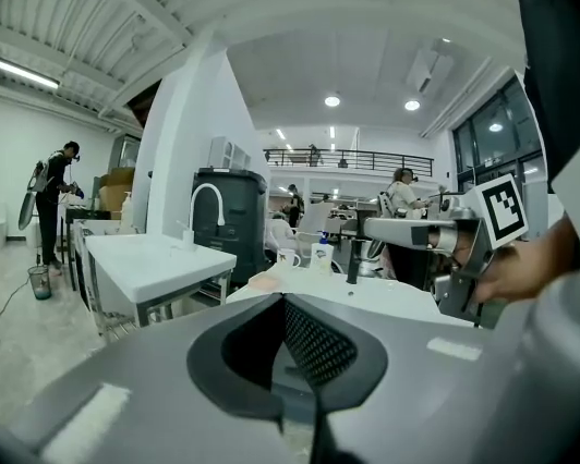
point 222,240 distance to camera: 1.177 metres
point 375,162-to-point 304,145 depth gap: 1.095 metres
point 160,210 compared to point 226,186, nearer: point 160,210
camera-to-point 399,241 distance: 0.165 metres
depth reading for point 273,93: 4.794 metres
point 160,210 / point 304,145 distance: 7.009 metres
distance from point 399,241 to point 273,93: 6.898 metres
